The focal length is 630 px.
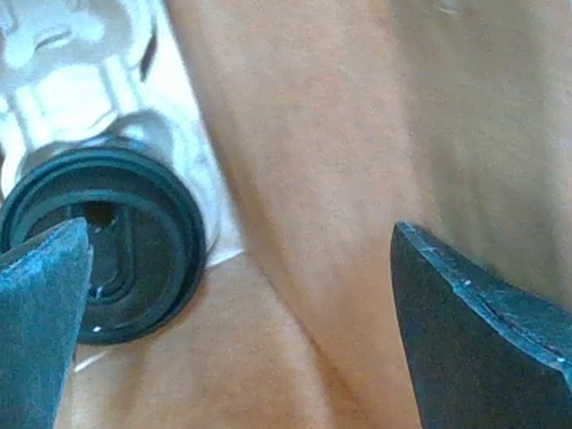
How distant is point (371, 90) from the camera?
0.14 meters

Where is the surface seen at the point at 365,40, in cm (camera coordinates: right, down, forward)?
(1.7, -3.8, 13.6)

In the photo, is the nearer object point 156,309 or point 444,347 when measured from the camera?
point 444,347

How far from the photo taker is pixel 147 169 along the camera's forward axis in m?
0.26

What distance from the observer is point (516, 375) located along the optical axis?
8.0 cm

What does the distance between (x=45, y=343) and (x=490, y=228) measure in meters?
0.09

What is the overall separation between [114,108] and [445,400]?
0.842 ft

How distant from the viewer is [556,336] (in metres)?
0.09

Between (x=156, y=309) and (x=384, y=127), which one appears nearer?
(x=384, y=127)

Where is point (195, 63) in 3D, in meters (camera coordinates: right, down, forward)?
(-0.045, -0.075, 0.306)

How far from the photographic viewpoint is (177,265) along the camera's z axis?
0.896 ft

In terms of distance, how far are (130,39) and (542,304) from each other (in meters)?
0.27

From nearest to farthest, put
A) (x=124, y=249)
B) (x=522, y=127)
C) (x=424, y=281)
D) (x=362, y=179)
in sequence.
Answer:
(x=522, y=127)
(x=424, y=281)
(x=362, y=179)
(x=124, y=249)

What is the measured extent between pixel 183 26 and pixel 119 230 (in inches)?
4.25

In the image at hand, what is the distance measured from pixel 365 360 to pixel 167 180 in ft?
0.37

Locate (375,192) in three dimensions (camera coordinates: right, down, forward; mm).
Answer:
(22, -6, 160)

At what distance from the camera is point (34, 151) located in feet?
1.04

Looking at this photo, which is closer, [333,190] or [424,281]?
[424,281]

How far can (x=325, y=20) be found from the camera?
0.494 ft

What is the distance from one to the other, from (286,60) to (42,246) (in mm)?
93

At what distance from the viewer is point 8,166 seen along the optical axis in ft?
1.03

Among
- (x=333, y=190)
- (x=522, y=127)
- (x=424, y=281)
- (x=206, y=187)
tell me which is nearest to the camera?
(x=522, y=127)

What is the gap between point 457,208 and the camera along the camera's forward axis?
0.13 metres
